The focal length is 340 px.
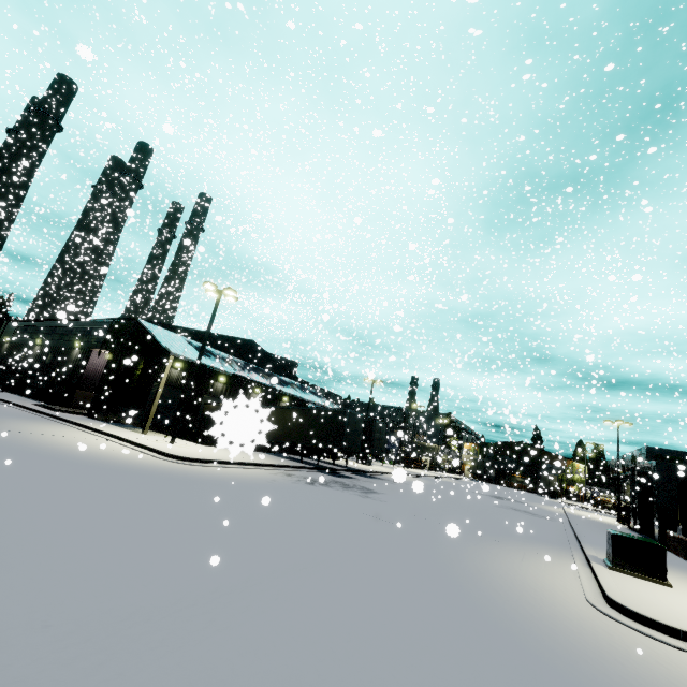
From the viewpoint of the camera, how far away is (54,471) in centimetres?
960

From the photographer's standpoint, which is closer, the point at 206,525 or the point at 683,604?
the point at 206,525

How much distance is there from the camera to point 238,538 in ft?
24.3

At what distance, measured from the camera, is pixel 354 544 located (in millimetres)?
8711

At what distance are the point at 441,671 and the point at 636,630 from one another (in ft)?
18.5

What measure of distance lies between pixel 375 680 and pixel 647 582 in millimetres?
11390

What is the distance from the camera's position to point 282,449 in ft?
138

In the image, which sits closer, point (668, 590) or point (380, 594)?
point (380, 594)

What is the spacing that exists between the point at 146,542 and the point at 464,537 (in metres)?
10.7

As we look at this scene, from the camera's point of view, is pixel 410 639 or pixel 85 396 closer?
pixel 410 639

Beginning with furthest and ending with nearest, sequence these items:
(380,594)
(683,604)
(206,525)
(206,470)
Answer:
(206,470)
(683,604)
(206,525)
(380,594)

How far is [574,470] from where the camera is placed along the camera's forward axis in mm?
71688

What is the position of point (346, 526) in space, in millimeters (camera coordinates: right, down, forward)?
(81, 5540, 10398)

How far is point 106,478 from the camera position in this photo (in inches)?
399

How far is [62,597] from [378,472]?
31100 mm

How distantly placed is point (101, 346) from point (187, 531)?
26.8m

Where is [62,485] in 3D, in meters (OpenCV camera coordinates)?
(-6.93, 3.51, 8.48)

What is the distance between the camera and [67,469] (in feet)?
33.3

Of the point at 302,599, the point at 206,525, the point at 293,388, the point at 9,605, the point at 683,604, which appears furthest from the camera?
the point at 293,388

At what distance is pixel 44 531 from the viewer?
573cm

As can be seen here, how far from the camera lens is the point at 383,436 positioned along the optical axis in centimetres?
2995

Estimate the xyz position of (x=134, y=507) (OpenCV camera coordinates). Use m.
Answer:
(-4.87, 3.82, 8.02)

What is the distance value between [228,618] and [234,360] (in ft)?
101
